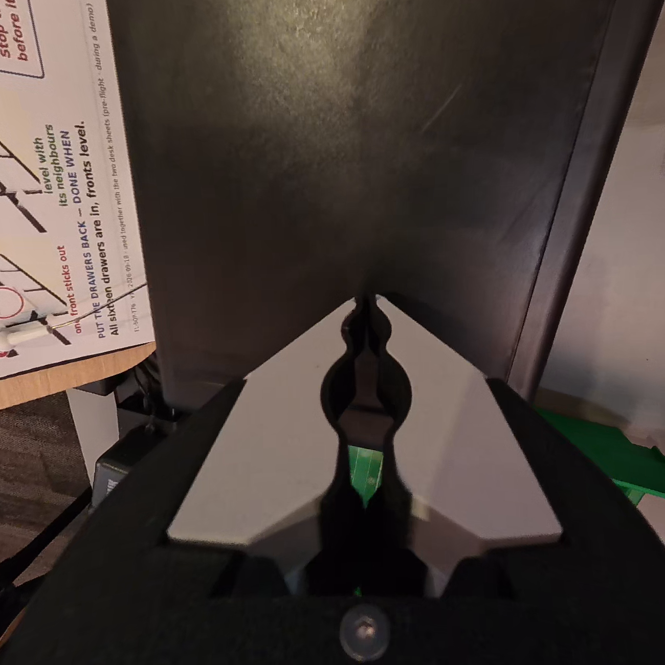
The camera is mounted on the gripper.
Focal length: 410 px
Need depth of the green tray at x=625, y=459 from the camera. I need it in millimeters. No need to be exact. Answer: About 312 mm from the camera.
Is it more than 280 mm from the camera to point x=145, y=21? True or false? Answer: False
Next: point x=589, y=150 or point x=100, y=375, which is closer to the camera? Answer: Point x=589, y=150.
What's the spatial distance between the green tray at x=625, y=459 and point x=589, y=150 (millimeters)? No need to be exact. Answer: My estimate is 301 mm.
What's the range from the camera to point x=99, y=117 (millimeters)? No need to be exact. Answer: It's roughly 225 mm from the lens.
